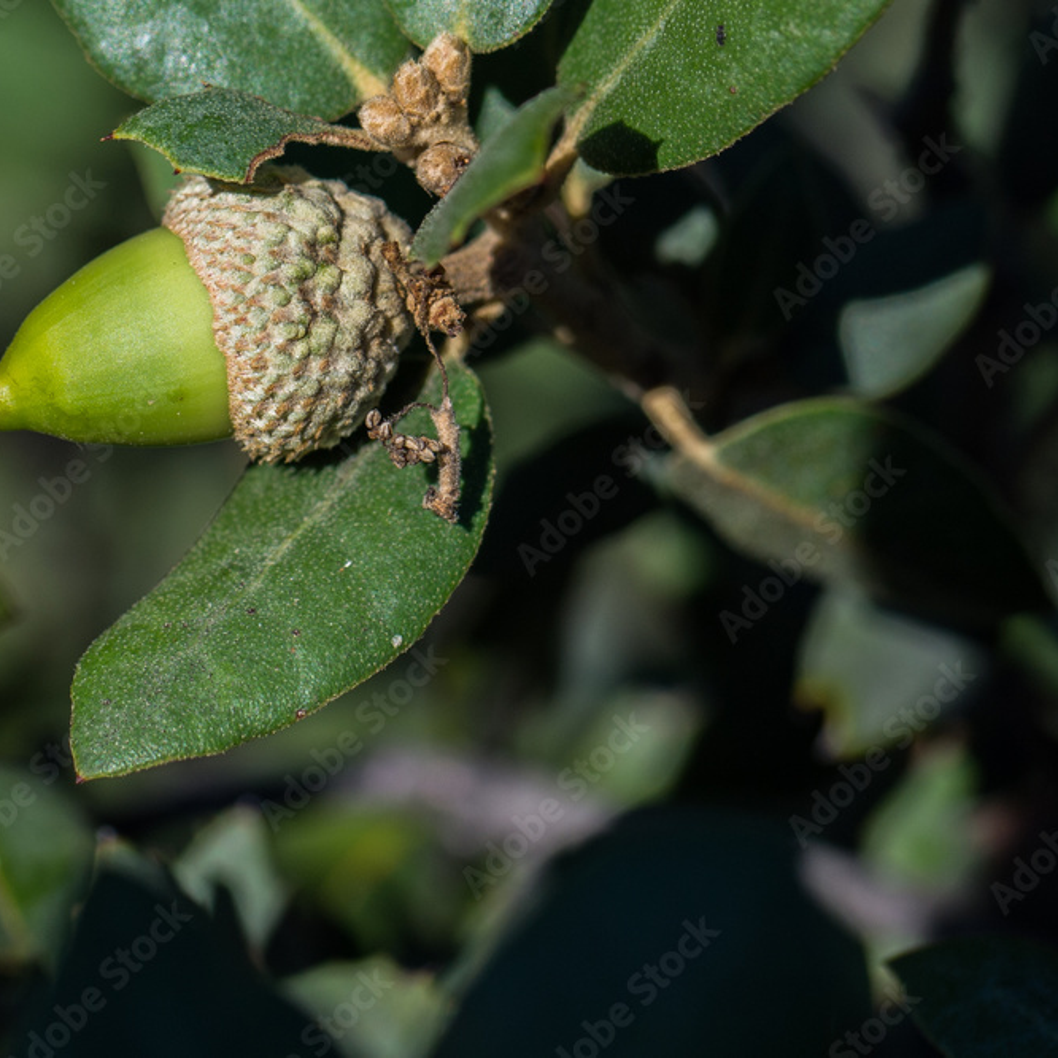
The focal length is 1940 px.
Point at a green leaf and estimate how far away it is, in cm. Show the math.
Position in the image: (668, 949)
Edges: (480, 974), (842, 930)
Span in the image = sqrt((842 - 480)^2 + (974 - 930)^2) = 365 px
Real span: about 2.5 cm
Depth = focal length * real span / span in the image = 1940 * 2.5 / 365 = 13.3 cm
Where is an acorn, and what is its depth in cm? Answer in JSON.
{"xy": [215, 328], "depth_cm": 11.4}
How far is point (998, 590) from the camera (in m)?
0.135
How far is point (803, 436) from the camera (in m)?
0.131
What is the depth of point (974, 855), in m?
0.162
